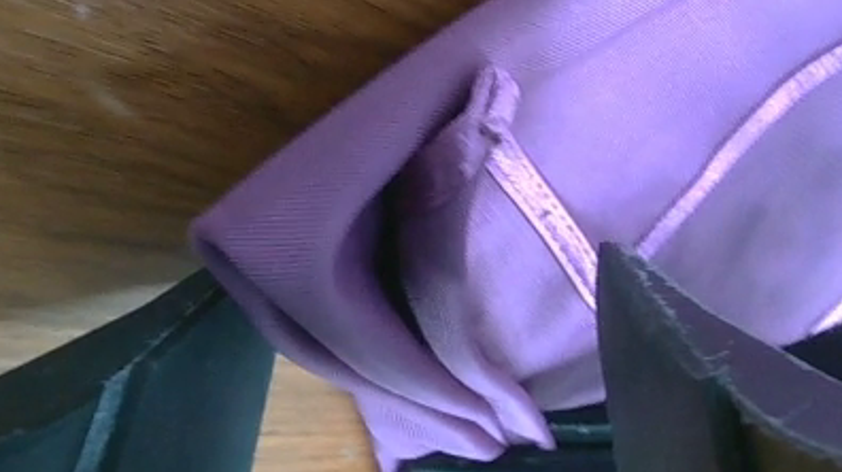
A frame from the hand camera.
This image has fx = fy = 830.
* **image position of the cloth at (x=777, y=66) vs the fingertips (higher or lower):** higher
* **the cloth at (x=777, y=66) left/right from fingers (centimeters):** right: 7.9
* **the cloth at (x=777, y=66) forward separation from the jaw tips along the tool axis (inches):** 2.4
